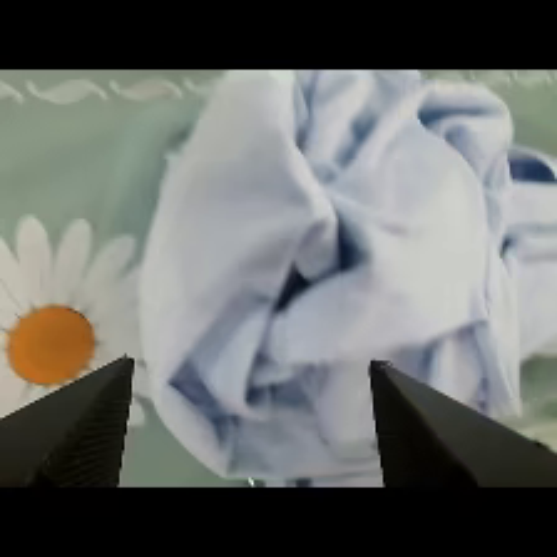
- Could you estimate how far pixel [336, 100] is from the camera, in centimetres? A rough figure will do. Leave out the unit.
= 31
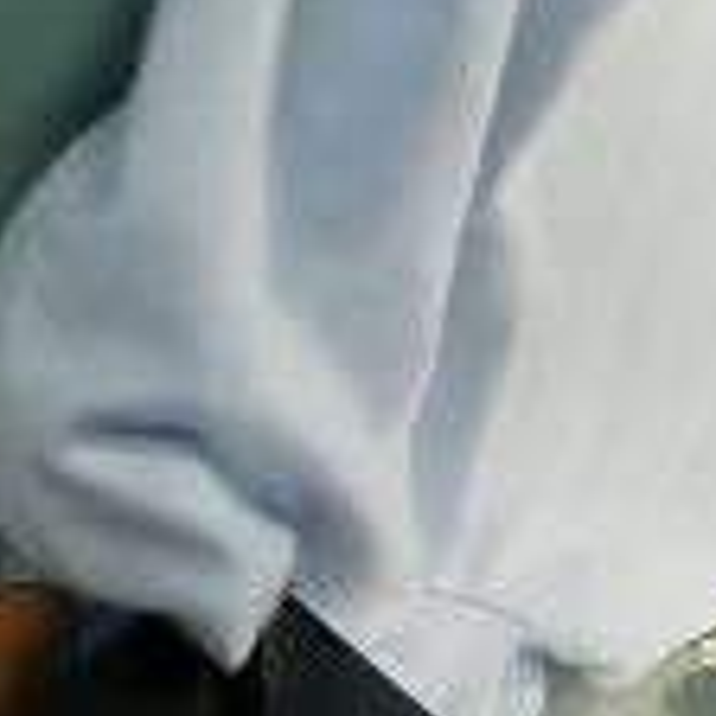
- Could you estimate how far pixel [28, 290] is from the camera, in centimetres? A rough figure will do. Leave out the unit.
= 15
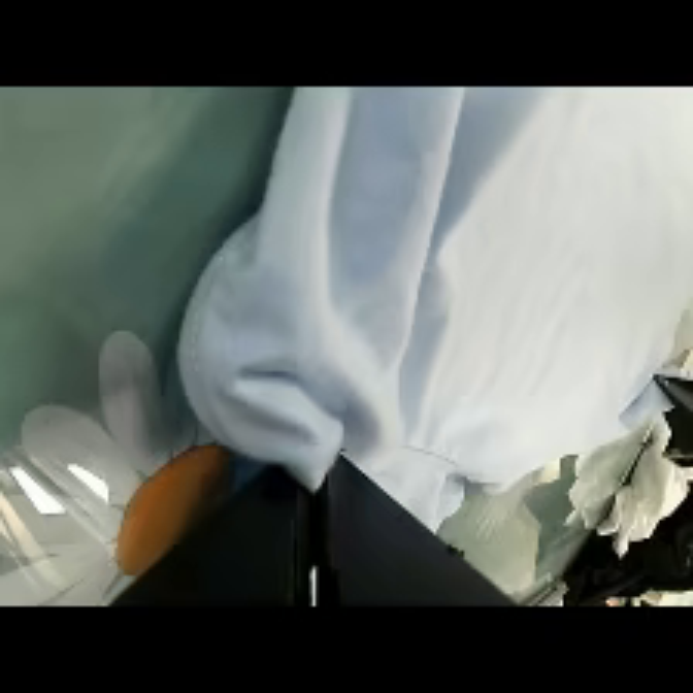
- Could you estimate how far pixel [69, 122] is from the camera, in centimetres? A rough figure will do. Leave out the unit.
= 12
